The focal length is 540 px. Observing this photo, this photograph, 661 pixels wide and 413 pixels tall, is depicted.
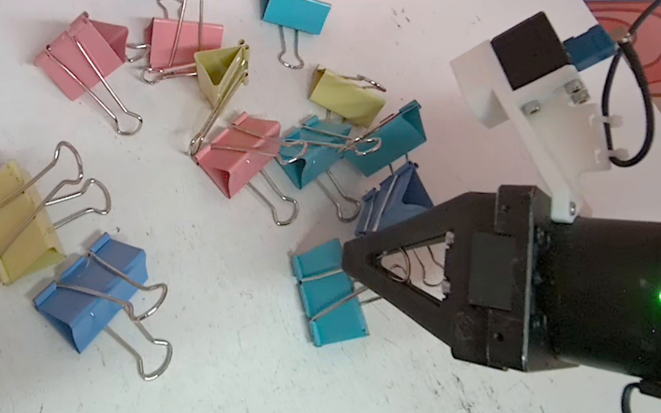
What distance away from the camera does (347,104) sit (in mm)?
404

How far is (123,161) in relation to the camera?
302 millimetres

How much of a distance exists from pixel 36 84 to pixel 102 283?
130 millimetres

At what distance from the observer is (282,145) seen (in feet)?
1.17

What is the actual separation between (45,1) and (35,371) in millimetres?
223

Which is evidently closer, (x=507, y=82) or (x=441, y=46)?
(x=507, y=82)

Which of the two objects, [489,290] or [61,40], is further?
[61,40]

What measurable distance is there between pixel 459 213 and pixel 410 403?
137 millimetres

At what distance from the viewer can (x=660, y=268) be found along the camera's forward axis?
232 mm

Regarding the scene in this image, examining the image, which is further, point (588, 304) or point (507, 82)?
point (507, 82)

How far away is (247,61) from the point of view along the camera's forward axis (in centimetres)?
33.0

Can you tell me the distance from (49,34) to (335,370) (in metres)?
0.26

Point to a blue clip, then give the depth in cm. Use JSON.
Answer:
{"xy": [92, 292], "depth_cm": 24.3}

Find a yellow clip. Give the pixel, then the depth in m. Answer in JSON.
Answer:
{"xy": [13, 224], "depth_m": 0.239}

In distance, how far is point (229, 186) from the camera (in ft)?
1.07

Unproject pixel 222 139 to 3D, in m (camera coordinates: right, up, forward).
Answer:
(-0.071, 0.041, 0.341)

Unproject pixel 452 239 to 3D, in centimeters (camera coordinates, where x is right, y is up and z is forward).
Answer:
(5.0, -1.2, 25.6)

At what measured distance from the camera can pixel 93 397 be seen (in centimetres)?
24.7

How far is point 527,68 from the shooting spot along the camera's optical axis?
0.27 m
